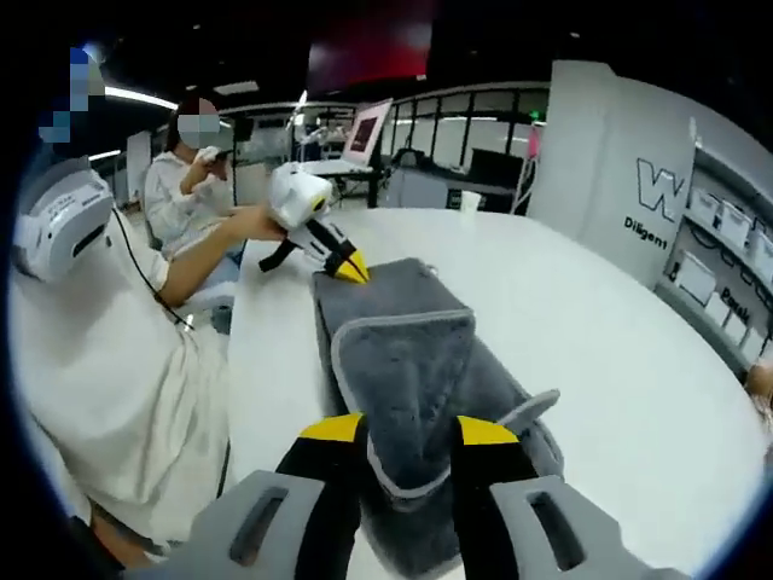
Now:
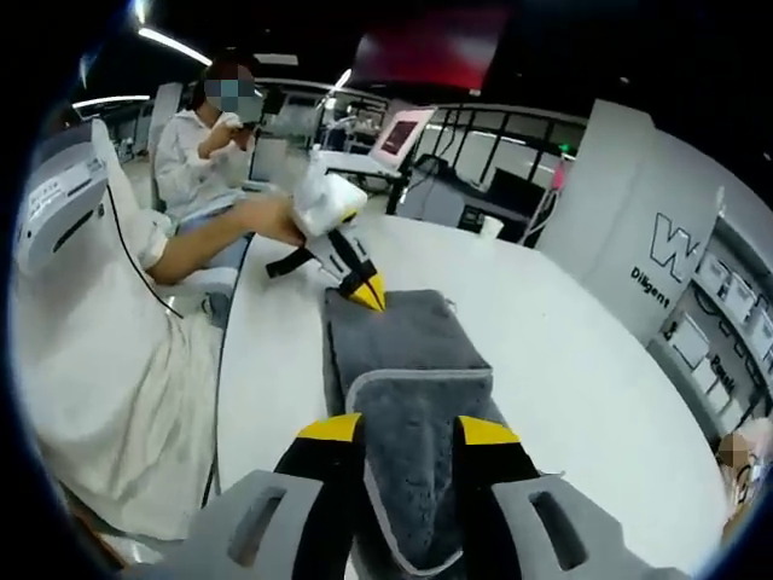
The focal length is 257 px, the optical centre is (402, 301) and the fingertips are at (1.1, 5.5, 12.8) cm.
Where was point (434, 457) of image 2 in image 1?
[418, 389]
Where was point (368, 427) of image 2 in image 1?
[351, 367]
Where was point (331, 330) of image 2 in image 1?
[320, 303]
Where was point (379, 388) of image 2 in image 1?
[360, 334]
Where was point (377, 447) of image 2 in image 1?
[361, 382]
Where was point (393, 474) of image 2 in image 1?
[376, 402]
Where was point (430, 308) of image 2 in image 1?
[410, 273]
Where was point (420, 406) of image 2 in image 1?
[402, 346]
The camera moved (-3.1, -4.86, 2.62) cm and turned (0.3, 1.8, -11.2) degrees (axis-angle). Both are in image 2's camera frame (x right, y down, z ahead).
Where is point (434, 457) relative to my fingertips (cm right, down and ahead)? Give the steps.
Same point in image 1: (418, 389)
Lens distortion: too large to triangulate
Estimated depth: about 16.9 cm
Right of the camera: about 2.4 cm
Down from the camera: about 11.9 cm
Offset = (right, down, depth) - fingertips = (2.4, 11.9, 16.9) - (1.1, 5.5, 12.8) = (1.3, 6.4, 4.1) cm
Would closing now pinch that exact spot? no
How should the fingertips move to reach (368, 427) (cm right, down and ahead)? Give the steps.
Same point in image 1: (351, 367)
Lens distortion: too large to triangulate
Estimated depth: about 17.2 cm
Right of the camera: about -2.5 cm
Down from the camera: about 9.2 cm
Offset = (right, down, depth) - fingertips = (-2.5, 9.2, 17.2) - (1.1, 5.5, 12.8) = (-3.6, 3.7, 4.4) cm
Would closing now pinch that exact spot? no
